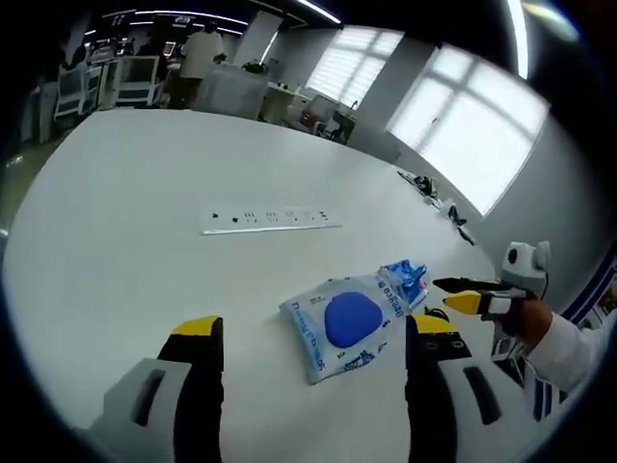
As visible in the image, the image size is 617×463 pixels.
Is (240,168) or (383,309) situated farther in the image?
(240,168)

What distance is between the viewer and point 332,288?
287 mm

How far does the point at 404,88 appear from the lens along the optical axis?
210.3 cm

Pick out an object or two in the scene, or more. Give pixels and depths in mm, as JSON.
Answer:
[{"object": "white counter", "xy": [145, 242], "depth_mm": 202}]

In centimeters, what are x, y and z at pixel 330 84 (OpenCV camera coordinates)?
(30.2, -274.1, 312.8)

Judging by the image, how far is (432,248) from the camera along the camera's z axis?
63.8 centimetres

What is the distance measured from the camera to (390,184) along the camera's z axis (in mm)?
954

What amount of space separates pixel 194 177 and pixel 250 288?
0.254m

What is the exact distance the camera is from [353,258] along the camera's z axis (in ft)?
1.269

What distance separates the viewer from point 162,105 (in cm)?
168.1

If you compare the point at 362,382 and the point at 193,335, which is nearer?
the point at 193,335

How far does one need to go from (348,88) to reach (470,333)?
3.671 m

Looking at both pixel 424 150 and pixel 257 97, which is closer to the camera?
pixel 257 97

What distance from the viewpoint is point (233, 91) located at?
106.1cm

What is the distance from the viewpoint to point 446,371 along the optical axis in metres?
0.051

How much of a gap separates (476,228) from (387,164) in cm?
138.2

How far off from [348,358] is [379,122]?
297.5 cm

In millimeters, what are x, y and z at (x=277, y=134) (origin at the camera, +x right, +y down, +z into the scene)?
(-145, -371, 726)
